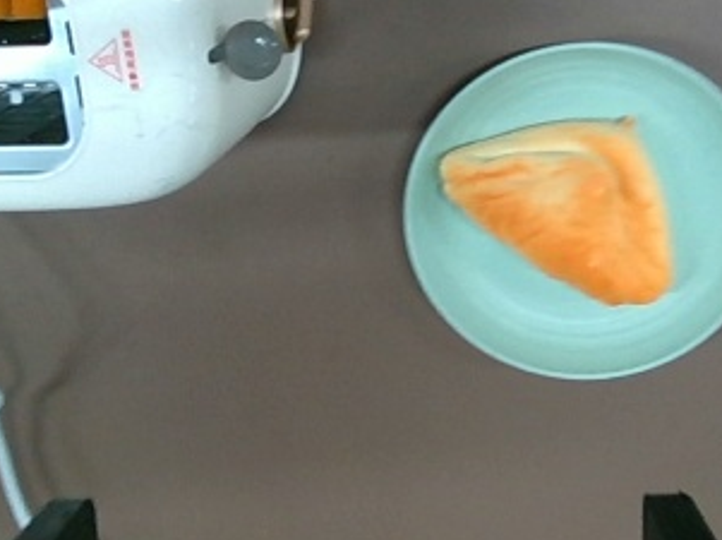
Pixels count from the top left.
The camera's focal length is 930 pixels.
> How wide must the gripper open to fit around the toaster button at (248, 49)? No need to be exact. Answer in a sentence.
I'd estimate 2 cm.
